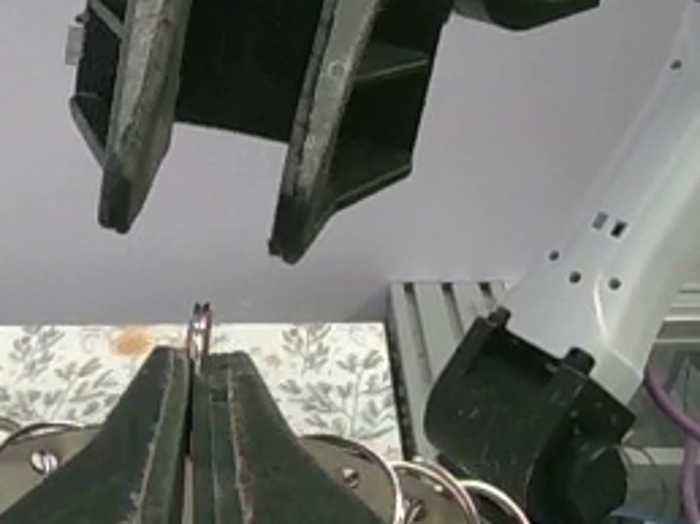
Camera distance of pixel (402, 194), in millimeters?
Around 831mm.
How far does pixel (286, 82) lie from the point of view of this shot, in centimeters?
Around 23.1cm.
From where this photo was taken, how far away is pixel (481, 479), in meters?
Around 0.508m.
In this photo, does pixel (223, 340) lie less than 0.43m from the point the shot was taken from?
No.
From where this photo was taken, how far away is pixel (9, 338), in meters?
Around 0.778m.
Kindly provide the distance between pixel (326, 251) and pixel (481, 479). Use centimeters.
Around 36.7cm.
